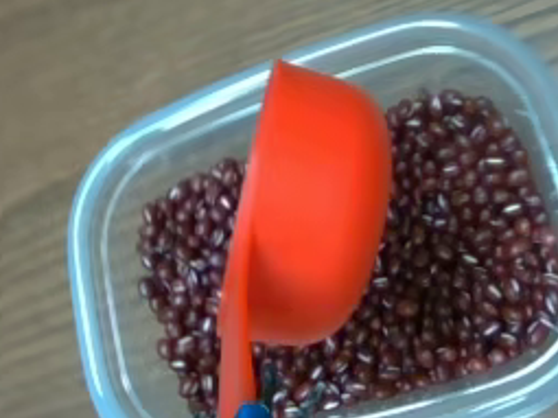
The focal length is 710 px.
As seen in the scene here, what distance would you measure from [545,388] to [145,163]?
0.140 m

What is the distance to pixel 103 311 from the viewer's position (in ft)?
0.748

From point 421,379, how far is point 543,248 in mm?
55

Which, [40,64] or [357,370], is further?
[40,64]

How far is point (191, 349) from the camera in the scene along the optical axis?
243 millimetres

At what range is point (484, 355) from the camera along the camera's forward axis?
0.702ft

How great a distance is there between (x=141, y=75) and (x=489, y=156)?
0.172 m

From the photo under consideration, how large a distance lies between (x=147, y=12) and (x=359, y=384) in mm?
202

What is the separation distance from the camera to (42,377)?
1.038 feet

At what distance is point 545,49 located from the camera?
0.861 feet

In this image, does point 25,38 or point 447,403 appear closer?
point 447,403

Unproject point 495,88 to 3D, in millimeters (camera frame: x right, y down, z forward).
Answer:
(65, -36, 213)

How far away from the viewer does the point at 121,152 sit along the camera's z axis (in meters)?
0.232

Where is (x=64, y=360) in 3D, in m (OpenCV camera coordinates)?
(-0.095, 0.067, 0.314)

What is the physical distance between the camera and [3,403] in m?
0.322

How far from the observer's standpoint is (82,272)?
22.9 cm

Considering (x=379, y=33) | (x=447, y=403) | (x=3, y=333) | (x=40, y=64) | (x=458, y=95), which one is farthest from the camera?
(x=40, y=64)

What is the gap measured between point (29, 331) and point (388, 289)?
0.176 m

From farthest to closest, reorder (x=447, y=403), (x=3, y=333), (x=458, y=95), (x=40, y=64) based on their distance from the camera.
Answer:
1. (x=40, y=64)
2. (x=3, y=333)
3. (x=458, y=95)
4. (x=447, y=403)

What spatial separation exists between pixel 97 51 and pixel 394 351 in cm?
20.7

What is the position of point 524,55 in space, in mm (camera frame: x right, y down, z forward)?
(66, -41, 190)

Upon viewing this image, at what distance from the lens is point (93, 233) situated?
234 millimetres
